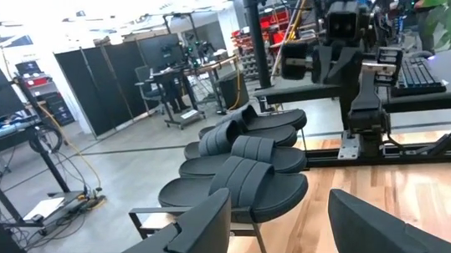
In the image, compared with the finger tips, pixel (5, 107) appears higher.
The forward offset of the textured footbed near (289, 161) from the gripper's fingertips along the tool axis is 31.9 centimetres.
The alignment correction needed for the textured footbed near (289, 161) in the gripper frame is 4.5 centimetres to the right and 11.0 centimetres down.
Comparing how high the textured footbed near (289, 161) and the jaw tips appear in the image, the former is higher.
